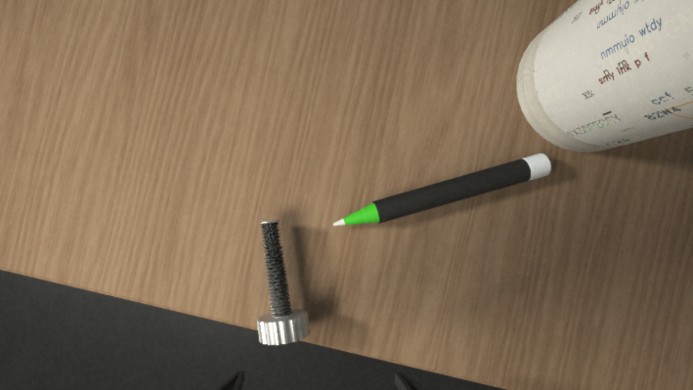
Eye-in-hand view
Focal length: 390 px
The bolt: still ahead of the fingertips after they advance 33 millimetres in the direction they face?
no
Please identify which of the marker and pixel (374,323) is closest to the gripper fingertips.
pixel (374,323)
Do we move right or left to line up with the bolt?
left
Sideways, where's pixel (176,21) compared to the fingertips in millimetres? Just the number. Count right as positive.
-70
